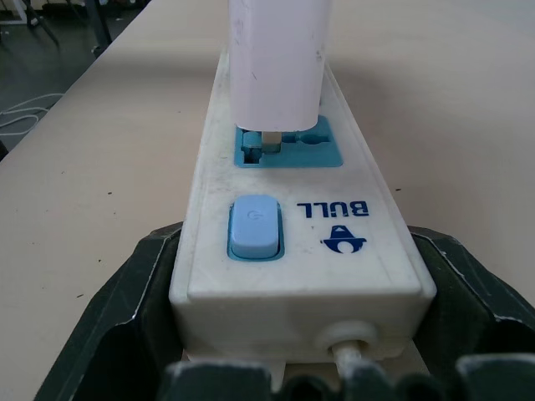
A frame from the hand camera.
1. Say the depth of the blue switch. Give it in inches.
About 3.0 inches
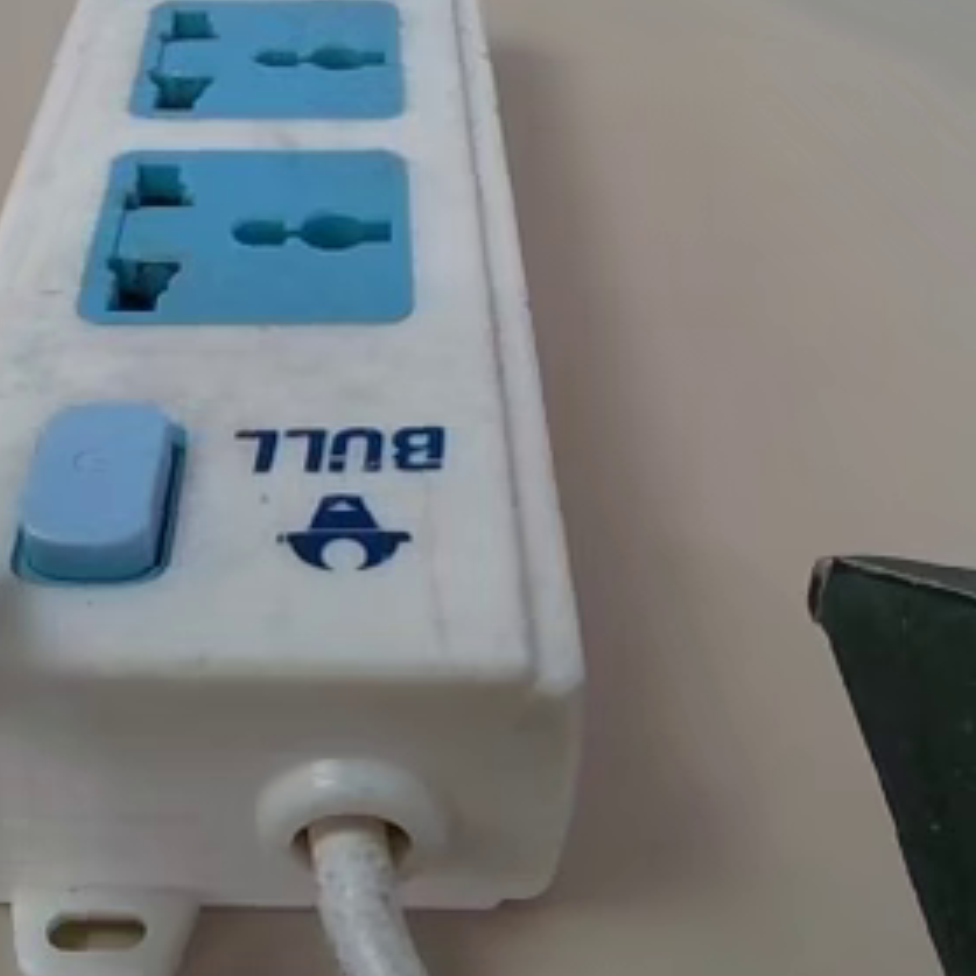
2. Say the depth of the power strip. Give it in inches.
About 4.6 inches
